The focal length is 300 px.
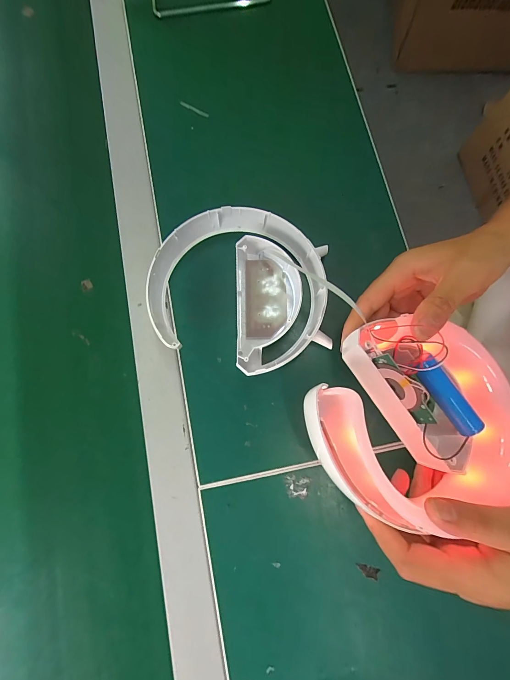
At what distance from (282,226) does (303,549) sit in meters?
0.291

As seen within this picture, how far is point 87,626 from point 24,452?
16.0 cm

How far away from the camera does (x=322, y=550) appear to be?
25.7 centimetres

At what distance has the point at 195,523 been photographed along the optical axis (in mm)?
260

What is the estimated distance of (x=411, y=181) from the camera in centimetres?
126.4

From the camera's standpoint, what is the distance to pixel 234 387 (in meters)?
0.284

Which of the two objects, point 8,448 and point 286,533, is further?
point 8,448

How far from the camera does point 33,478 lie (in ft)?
0.925

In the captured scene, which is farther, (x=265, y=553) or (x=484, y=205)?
(x=484, y=205)

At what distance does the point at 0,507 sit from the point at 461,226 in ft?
5.076

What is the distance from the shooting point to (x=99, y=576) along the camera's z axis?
26.4 centimetres

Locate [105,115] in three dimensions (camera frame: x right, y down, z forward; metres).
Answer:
(-0.177, -0.266, 0.356)

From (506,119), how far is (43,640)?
1.512 meters

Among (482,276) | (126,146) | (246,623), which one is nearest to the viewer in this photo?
(482,276)

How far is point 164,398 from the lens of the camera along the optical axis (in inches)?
11.13

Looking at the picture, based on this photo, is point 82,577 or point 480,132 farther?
point 480,132

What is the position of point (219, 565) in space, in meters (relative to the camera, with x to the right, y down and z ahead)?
(-0.030, 0.191, 0.255)

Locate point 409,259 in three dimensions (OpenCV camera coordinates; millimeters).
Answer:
(122, -64, 237)

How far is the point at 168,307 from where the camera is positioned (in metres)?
0.304

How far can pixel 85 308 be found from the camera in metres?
0.314

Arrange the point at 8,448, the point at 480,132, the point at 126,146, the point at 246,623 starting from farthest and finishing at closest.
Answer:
the point at 480,132, the point at 126,146, the point at 8,448, the point at 246,623

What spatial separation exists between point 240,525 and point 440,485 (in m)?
0.165

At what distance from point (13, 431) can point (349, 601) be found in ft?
1.119
